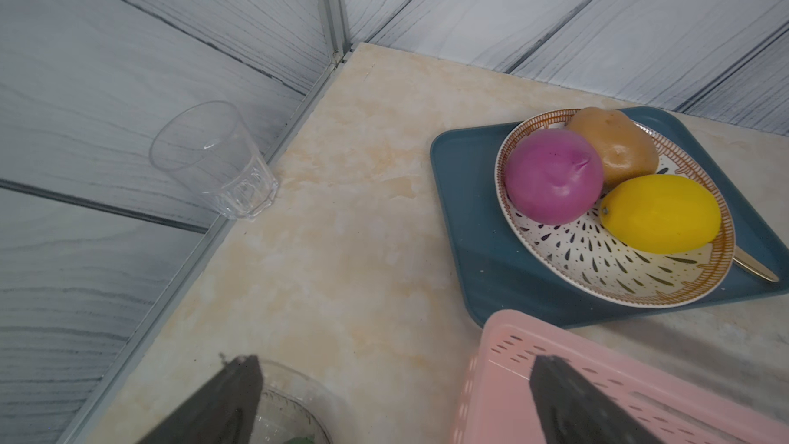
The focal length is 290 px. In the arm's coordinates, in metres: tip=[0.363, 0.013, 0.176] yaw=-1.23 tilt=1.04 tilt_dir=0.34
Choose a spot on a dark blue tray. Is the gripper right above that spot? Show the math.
Dark blue tray: pixel (465, 193)
Spot straight below the gripper: (383, 377)
Gap right in the picture ≈ 0.090 m
Gap up in the picture ≈ 0.161 m
Picture right, in the arm's axes = (cos(yaw), sin(yaw)) = (cos(-1.23), sin(-1.23)) = (0.334, -0.942)
Picture up, in the arm's axes = (-sin(yaw), cos(yaw)) = (0.942, 0.334)
Move = gap right · picture right + gap up · picture up = 0.090 · (0.334, -0.942) + 0.161 · (0.942, 0.334) = (0.182, -0.031) m
Goal = tip + move = (0.363, 0.013) + (0.182, -0.031) = (0.545, -0.018) m
Distance to move = √(0.182² + (-0.031)²) = 0.185 m
Lined up (within 0.02 m)? 0.185 ≥ 0.02, so no
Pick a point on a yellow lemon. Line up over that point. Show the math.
Yellow lemon: pixel (662, 212)
Spot straight below the gripper: (383, 377)
Gap right in the picture ≈ 0.227 m
Gap up in the picture ≈ 0.104 m
Picture right, in the arm's axes = (cos(yaw), sin(yaw)) = (cos(-1.23), sin(-1.23)) = (0.334, -0.942)
Picture up, in the arm's axes = (-sin(yaw), cos(yaw)) = (0.942, 0.334)
Move = gap right · picture right + gap up · picture up = 0.227 · (0.334, -0.942) + 0.104 · (0.942, 0.334) = (0.174, -0.179) m
Goal = tip + move = (0.363, 0.013) + (0.174, -0.179) = (0.537, -0.166) m
Distance to move = √(0.174² + (-0.179)²) = 0.250 m
Lined up to begin with (within 0.02 m)? 0.250 ≥ 0.02, so no
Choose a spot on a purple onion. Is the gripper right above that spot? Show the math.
Purple onion: pixel (554, 175)
Spot straight below the gripper: (383, 377)
Gap right in the picture ≈ 0.144 m
Gap up in the picture ≈ 0.134 m
Picture right, in the arm's axes = (cos(yaw), sin(yaw)) = (cos(-1.23), sin(-1.23)) = (0.334, -0.942)
Picture up, in the arm's axes = (-sin(yaw), cos(yaw)) = (0.942, 0.334)
Move = gap right · picture right + gap up · picture up = 0.144 · (0.334, -0.942) + 0.134 · (0.942, 0.334) = (0.174, -0.091) m
Goal = tip + move = (0.363, 0.013) + (0.174, -0.091) = (0.537, -0.078) m
Distance to move = √(0.174² + (-0.091)²) = 0.196 m
Lined up (within 0.02 m)? 0.196 ≥ 0.02, so no
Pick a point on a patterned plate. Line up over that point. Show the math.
Patterned plate: pixel (593, 260)
Spot straight below the gripper: (383, 377)
Gap right in the picture ≈ 0.194 m
Gap up in the picture ≈ 0.086 m
Picture right, in the arm's axes = (cos(yaw), sin(yaw)) = (cos(-1.23), sin(-1.23)) = (0.334, -0.942)
Picture up, in the arm's axes = (-sin(yaw), cos(yaw)) = (0.942, 0.334)
Move = gap right · picture right + gap up · picture up = 0.194 · (0.334, -0.942) + 0.086 · (0.942, 0.334) = (0.146, -0.154) m
Goal = tip + move = (0.363, 0.013) + (0.146, -0.154) = (0.509, -0.141) m
Distance to move = √(0.146² + (-0.154)²) = 0.212 m
Lined up to begin with (within 0.02 m)? 0.212 ≥ 0.02, so no
